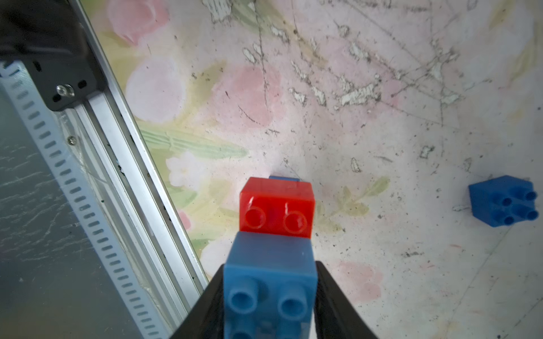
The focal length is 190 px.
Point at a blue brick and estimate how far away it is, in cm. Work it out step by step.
Pixel: (270, 269)
Edge pixels: (223, 285), (316, 285)
Apparent size = 316 − 223 = 93 px
True size ≈ 3.2 cm
Depth = focal length × true size ÷ apparent size = 190 × 3.2 ÷ 93 = 6.5 cm
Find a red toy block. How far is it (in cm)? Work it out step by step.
Pixel: (276, 202)
Edge pixels: (240, 203), (314, 210)
Apparent size = √((314 − 240)² + (210 − 203)²) = 74 px
True size ≈ 3.2 cm
Depth = focal length × true size ÷ apparent size = 190 × 3.2 ÷ 74 = 8.2 cm
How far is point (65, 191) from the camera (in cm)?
23.1
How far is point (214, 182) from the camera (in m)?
0.209
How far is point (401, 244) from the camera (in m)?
0.199
